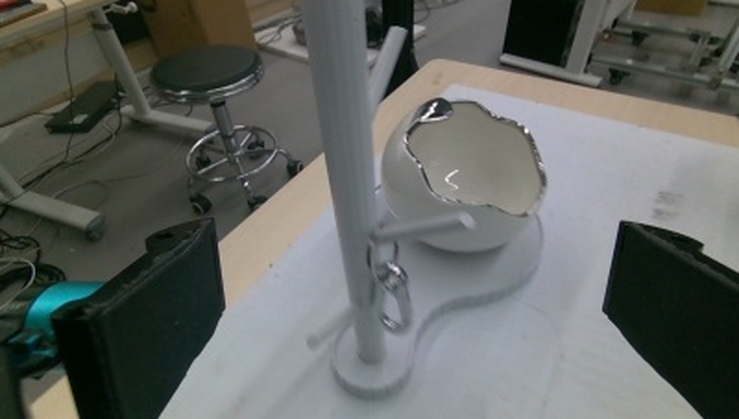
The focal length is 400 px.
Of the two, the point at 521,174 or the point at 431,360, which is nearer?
the point at 431,360

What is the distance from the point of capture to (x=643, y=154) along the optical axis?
45.7 centimetres

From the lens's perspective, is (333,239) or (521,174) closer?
(521,174)

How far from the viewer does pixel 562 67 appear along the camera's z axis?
199.0 centimetres

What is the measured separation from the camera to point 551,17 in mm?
1899

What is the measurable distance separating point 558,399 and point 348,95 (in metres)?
0.247

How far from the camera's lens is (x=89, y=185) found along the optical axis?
1478mm

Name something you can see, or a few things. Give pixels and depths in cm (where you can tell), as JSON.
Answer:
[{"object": "white stand", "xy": [351, 178], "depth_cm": 16.4}, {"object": "small metal ring", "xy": [394, 292]}]

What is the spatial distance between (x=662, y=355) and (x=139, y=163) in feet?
5.872

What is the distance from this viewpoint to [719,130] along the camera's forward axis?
1.687 feet

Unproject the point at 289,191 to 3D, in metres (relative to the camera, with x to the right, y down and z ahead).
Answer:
(-0.091, -0.021, 0.456)

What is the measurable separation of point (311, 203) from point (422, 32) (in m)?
2.220

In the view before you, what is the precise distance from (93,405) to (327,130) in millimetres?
114

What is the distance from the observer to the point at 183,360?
0.236 ft

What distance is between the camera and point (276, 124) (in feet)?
5.740

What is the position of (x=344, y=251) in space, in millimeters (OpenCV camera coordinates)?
(-12, 21, 198)

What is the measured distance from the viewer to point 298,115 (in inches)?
71.15

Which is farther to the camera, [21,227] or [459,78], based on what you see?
[21,227]
